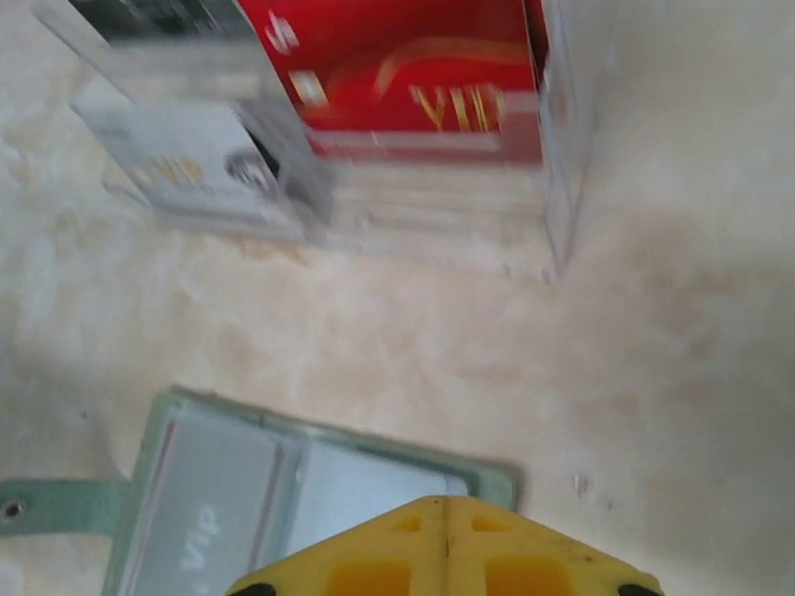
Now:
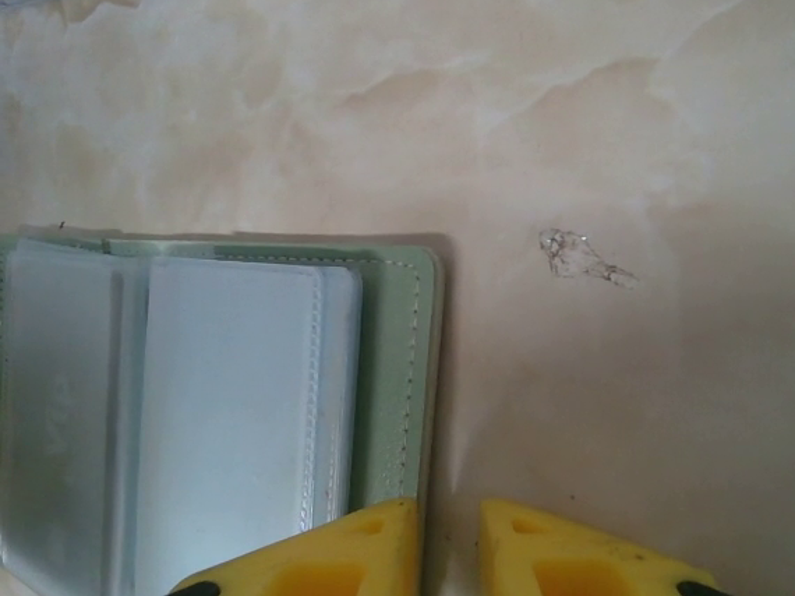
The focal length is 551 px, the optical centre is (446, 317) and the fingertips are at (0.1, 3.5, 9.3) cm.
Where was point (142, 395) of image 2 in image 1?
[288, 535]
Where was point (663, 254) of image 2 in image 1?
[638, 500]
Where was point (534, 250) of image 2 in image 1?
[569, 485]
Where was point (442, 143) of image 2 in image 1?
[519, 412]
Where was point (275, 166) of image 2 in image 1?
[405, 396]
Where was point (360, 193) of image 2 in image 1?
[464, 427]
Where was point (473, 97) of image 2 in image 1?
[539, 391]
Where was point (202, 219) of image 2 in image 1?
[342, 416]
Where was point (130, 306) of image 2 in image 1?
[287, 470]
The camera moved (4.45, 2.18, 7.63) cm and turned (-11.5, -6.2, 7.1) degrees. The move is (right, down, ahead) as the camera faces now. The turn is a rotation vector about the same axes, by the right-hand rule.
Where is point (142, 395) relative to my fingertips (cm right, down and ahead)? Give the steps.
Same point in image 1: (288, 535)
Lens distortion: small
Without the rotation = (288, 535) rotated by (11.5, 6.2, -7.1) degrees = (377, 425)
Parallax in x = 377 - 142 = 235 px
Pixels from centre = 377 - 446 = -69 px
Depth = (focal length * move right - pixels from centre * move ahead) / parallax = (551 * 4.45 - (-69) * 7.63) / 235 = (2451.95 - (-526.47)) / 235 = 2978.42 / 235 = 12.7 cm
Right of the camera = (x - centre x) * depth / focal length = (142 - 446) * 12.7 / 551 = -7.0 cm
Down from the camera = (y - centre y) * depth / focal length = (395 - 317) * 12.7 / 551 = 1.8 cm
Offset = (right, down, depth) - fingertips = (-7.0, 1.8, 12.7) - (0.1, 3.5, 9.3) = (-7.1, -1.7, 3.4) cm
Between the fingers? no
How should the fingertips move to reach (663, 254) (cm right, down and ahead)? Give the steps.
Same point in image 1: (638, 500)
Lens distortion: small
Without the rotation = (638, 500) rotated by (11.5, 6.2, -7.1) degrees = (713, 361)
Parallax in y = 361 - 254 = 107 px
Pixels from centre = 361 - 317 = 44 px
Depth = (focal length * move down - pixels from centre * move ahead) / parallax = (551 * 2.18 - 44 * 7.63) / 107 = (1201.18 - 335.72) / 107 = 865.46 / 107 = 8.1 cm
Right of the camera = (x - centre x) * depth / focal length = (663 - 446) * 8.1 / 551 = 3.2 cm
Down from the camera = (y - centre y) * depth / focal length = (254 - 317) * 8.1 / 551 = -0.9 cm
Offset = (right, down, depth) - fingertips = (3.2, -0.9, 8.1) - (0.1, 3.5, 9.3) = (3.1, -4.4, -1.2) cm
Between the fingers? no
